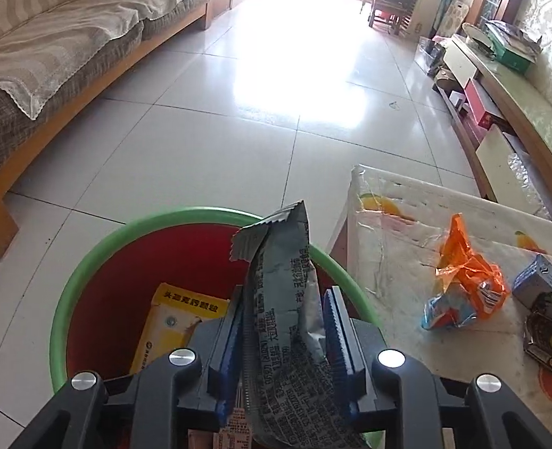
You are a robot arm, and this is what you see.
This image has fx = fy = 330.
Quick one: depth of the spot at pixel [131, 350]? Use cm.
27.5 centimetres
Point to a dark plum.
not found
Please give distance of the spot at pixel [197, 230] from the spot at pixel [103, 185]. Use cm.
77.9 centimetres
